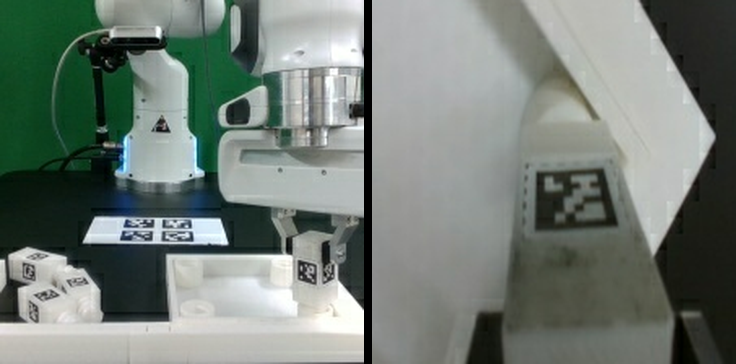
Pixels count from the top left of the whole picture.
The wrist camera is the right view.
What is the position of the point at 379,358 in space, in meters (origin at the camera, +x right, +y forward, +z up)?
(-0.088, 0.165, -0.050)

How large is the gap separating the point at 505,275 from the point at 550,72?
6.2 cm

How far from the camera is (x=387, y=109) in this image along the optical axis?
0.461ft

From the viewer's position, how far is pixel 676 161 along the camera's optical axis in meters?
0.131

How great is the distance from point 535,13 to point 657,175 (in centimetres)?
6.1

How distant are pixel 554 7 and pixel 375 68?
0.261 feet

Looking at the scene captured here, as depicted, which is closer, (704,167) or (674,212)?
(674,212)

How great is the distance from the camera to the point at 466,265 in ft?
0.526

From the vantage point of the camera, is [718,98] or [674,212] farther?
[718,98]

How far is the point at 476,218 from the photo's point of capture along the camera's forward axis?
15.6 centimetres

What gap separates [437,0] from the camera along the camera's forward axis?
13.3 cm

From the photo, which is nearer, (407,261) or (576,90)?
(576,90)

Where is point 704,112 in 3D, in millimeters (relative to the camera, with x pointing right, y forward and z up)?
(75, 159, 19)

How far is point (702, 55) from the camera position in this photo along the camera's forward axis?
0.502 ft

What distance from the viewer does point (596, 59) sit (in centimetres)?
11.9

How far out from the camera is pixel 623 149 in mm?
128

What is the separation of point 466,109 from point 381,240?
2.15 inches
